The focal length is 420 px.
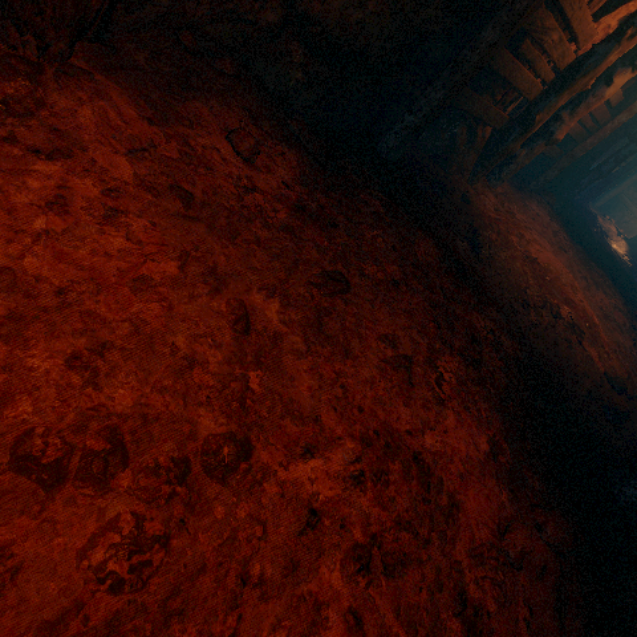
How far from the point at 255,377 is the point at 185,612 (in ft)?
3.18

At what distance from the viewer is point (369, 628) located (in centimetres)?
176

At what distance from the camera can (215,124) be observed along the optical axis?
9.73ft

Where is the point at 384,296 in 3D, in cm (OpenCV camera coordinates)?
(47, -17, 303)

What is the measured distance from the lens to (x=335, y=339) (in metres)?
2.54

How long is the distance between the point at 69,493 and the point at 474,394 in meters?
2.39

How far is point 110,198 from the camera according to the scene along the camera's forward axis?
206cm

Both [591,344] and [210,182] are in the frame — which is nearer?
[210,182]

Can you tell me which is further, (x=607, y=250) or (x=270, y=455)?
(x=607, y=250)

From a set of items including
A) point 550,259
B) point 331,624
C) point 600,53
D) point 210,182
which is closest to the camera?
point 331,624

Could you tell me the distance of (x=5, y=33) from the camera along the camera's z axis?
6.55 ft

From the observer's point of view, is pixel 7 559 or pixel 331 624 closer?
pixel 7 559

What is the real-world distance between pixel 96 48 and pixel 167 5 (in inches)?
30.3

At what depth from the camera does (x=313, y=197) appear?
10.8 feet

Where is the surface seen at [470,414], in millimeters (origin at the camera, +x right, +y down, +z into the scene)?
(989, 616, 2771)

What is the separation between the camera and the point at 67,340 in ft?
5.45

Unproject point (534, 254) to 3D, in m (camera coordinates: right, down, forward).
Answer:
(3.38, -1.02, 6.54)

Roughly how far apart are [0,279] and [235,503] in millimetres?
1254

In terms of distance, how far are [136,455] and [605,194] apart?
22121 millimetres

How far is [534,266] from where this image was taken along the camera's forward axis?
6372mm

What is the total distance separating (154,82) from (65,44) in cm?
78

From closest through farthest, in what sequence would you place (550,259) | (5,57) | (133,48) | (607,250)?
1. (5,57)
2. (133,48)
3. (550,259)
4. (607,250)

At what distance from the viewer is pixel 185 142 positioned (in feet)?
8.63
